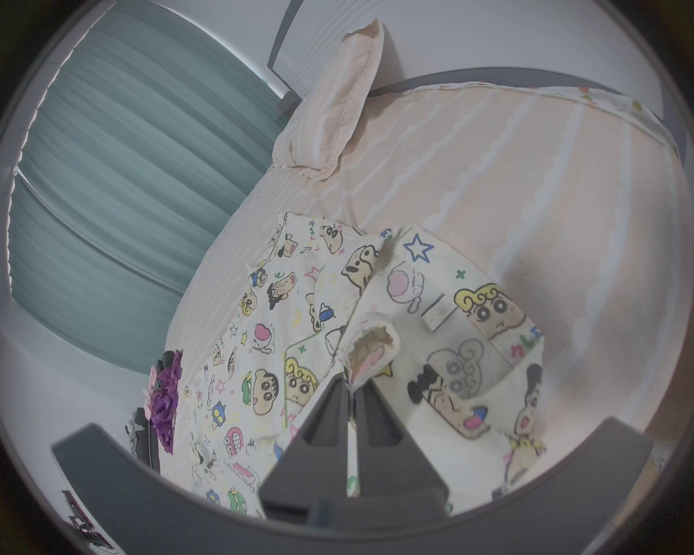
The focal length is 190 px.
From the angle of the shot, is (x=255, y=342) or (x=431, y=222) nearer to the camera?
(x=431, y=222)

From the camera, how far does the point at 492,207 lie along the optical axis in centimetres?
13.5

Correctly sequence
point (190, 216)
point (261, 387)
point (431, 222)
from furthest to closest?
point (190, 216) → point (261, 387) → point (431, 222)

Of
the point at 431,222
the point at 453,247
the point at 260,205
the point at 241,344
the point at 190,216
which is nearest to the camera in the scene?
the point at 453,247

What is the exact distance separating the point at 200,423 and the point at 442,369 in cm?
46.5

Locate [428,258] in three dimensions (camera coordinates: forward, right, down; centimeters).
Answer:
(14.7, 6.7, -1.6)

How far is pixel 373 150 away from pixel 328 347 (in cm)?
33.8

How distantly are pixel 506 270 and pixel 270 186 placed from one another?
75.0cm

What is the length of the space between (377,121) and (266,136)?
1.248 meters

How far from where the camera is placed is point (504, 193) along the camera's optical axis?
13.3cm

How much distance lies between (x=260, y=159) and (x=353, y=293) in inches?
60.13

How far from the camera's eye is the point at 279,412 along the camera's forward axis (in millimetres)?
171

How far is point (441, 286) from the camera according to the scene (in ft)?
0.445

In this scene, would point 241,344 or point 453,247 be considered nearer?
point 453,247

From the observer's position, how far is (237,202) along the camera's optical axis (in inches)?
49.09

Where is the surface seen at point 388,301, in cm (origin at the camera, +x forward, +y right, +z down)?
(15.4, 3.4, 1.9)

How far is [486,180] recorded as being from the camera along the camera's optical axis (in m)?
0.148

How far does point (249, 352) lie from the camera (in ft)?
0.831

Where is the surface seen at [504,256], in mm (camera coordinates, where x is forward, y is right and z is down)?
(116, 120, -17)

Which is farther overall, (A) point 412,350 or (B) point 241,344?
(B) point 241,344

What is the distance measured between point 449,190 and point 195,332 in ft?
2.500

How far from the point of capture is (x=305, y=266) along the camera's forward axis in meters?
0.231

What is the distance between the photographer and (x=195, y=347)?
45.8 cm
